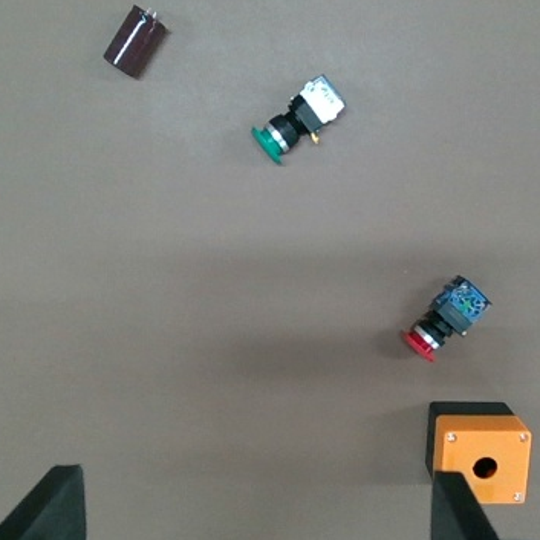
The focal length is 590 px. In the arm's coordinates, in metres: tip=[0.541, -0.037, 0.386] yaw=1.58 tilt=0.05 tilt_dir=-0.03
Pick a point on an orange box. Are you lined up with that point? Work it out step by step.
Orange box: at (479, 441)
Where the gripper would land: (287, 261)
Offset right in the picture ≈ 0.168 m
Offset up in the picture ≈ -0.154 m
Picture right, in the arm's axes = (cos(yaw), sin(yaw)) = (cos(1.58), sin(1.58)) = (-0.009, 1.000)
Picture up, in the arm's axes = (-sin(yaw), cos(yaw)) = (-1.000, -0.009)
Move = offset right * picture right + offset up * picture up = 0.168 * (-0.009, 1.000) + (-0.154) * (-1.000, -0.009) = (0.152, 0.169) m
New position = tip + move = (0.541, -0.037) + (0.152, 0.169) = (0.693, 0.132) m
Distance to move = sqrt(0.152^2 + 0.169^2) = 0.227 m
Lined up (within 0.02 m)? 0.227 >= 0.02, so no
